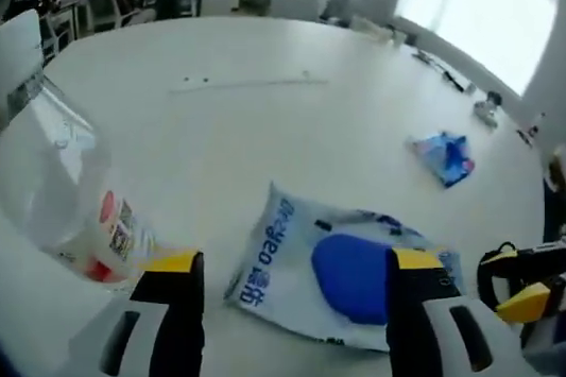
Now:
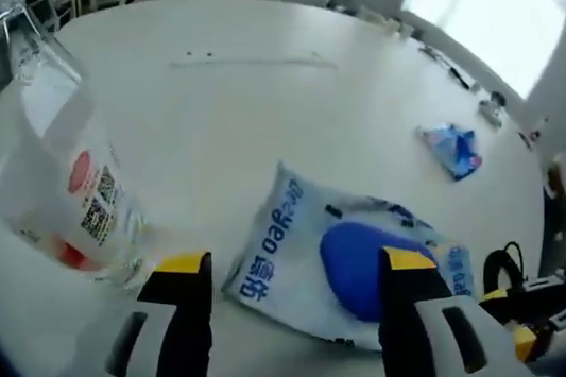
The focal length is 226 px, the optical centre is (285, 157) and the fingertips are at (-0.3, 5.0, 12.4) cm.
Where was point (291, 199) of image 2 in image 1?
[283, 216]
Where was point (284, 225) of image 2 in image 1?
[277, 240]
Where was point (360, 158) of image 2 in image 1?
[350, 173]
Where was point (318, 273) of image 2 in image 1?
[310, 280]
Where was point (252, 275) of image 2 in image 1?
[250, 283]
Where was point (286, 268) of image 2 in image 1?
[280, 277]
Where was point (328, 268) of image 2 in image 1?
[319, 276]
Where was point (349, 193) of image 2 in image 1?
[338, 208]
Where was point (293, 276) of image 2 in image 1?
[287, 284]
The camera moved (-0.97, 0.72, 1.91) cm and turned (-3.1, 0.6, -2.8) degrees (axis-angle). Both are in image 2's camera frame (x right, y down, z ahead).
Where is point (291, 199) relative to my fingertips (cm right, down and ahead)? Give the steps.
Same point in image 1: (283, 216)
Lens distortion: small
Corrected for the turn = (283, 216) rotated by (3.1, -0.6, 2.8) degrees = (278, 203)
Parallax in x = 278 - 291 = -13 px
Pixels from centre = 278 - 285 = -7 px
Depth = (focal length × move right - pixels from centre × move ahead) / parallax = (226 × (-0.97) - (-7) × 1.91) / (-13) = (-219.22 - (-13.37)) / (-13) = -205.85 / (-13) = 15.8 cm
Right of the camera = (x - centre x) × depth / focal length = (291 - 285) × 15.8 / 226 = 0.4 cm
Down from the camera = (y - centre y) × depth / focal length = (199 - 157) × 15.8 / 226 = 2.9 cm
Offset = (right, down, depth) - fingertips = (0.4, 2.9, 15.8) - (-0.3, 5.0, 12.4) = (0.7, -2.1, 3.4) cm
If I closed now, would that point be between the fingertips? no
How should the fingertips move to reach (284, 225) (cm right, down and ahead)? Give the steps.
Same point in image 1: (277, 240)
Lens distortion: small
Corrected for the turn = (277, 240) rotated by (3.1, -0.6, 2.8) degrees = (271, 226)
Parallax in x = 271 - 284 = -13 px
Pixels from centre = 271 - 285 = -14 px
Depth = (focal length × move right - pixels from centre × move ahead) / parallax = (226 × (-0.97) - (-14) × 1.91) / (-13) = (-219.22 - (-26.74)) / (-13) = -192.48 / (-13) = 14.8 cm
Right of the camera ≈ -0.1 cm
Down from the camera ≈ 4.6 cm
Offset = (right, down, depth) - fingertips = (-0.1, 4.6, 14.8) - (-0.3, 5.0, 12.4) = (0.2, -0.4, 2.4) cm
If I closed now, would that point be between the fingertips? no
